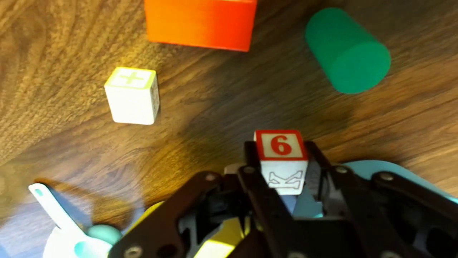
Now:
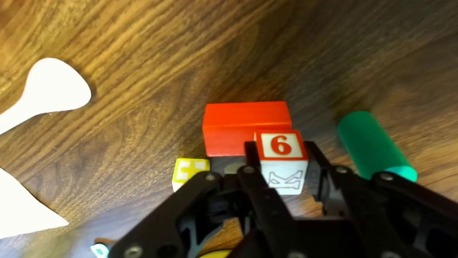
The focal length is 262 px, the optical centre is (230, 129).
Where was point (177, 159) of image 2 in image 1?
[117, 68]
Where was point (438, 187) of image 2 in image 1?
[414, 125]
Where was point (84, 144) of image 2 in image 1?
[0, 40]
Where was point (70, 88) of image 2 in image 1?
out of view
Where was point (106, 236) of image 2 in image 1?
[46, 174]
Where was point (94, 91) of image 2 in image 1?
out of view
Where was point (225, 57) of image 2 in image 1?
out of view
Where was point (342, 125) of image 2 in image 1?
[310, 24]
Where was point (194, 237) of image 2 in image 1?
on the gripper
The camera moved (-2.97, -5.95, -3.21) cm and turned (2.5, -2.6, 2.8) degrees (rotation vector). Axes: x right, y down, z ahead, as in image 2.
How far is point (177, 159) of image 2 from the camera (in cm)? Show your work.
Same point in image 1: (117, 68)
Lens distortion: small
With the camera's turn undone = (117, 68) rotated by (-2.5, 2.6, -2.8) degrees = (129, 86)
Parallax in y = 86 − 159 = -73 px
Pixels from centre = 86 − 129 = -43 px
Depth = (focal length × move down − pixels from centre × move ahead) / parallax = (262 × (-5.95) − (-43) × (-3.21)) / (-73) = (-1558.9 − 138.03) / (-73) = -1696.93 / (-73) = 23.2 cm
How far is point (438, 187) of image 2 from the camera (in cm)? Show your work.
Same point in image 1: (414, 125)
Lens distortion: small
With the camera's turn undone = (414, 125) rotated by (-2.5, 2.6, -2.8) degrees = (432, 127)
Parallax in y = 127 − 187 = -60 px
Pixels from centre = 127 − 129 = -2 px
Depth = (focal length × move down − pixels from centre × move ahead) / parallax = (262 × (-5.95) − (-2) × (-3.21)) / (-60) = (-1558.9 − 6.42) / (-60) = -1565.32 / (-60) = 26.1 cm
